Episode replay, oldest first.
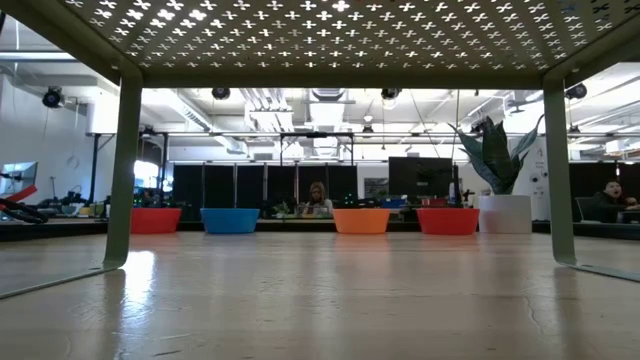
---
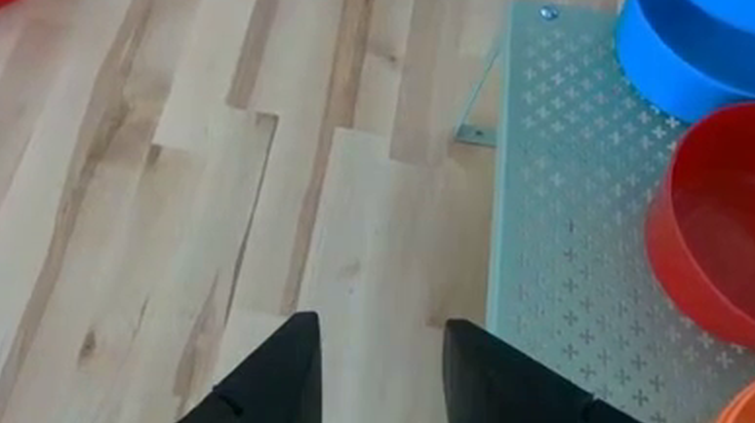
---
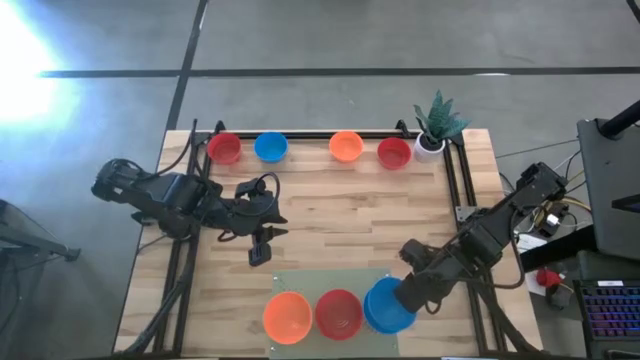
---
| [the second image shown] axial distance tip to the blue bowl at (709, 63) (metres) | 0.219 |
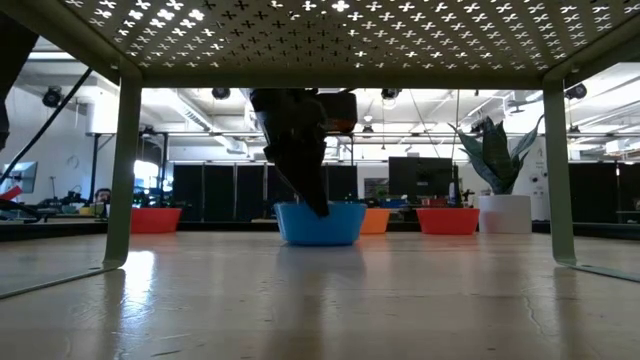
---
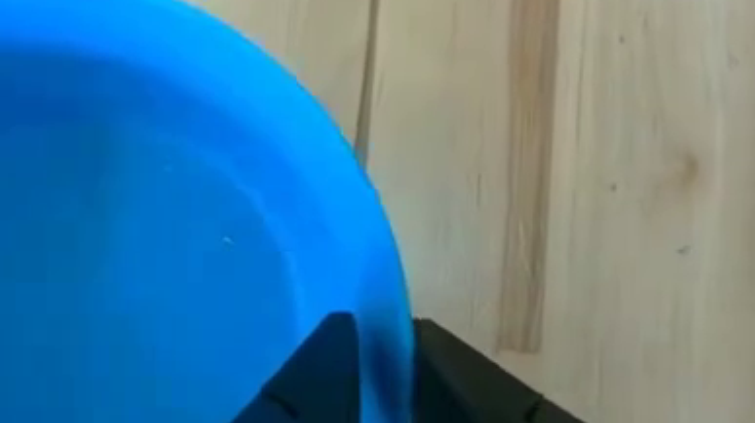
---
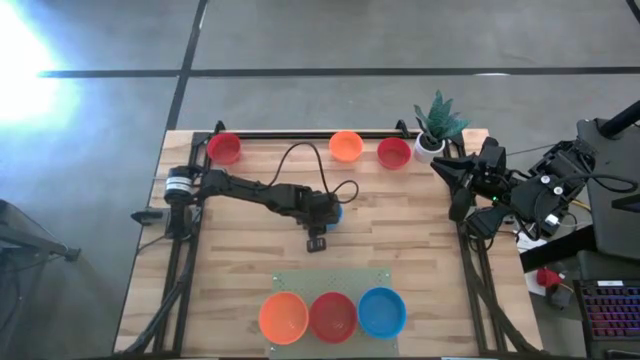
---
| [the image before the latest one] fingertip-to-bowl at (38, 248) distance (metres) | 0.075 |
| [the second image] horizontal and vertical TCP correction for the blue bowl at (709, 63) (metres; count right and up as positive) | 0.172, 0.029 |
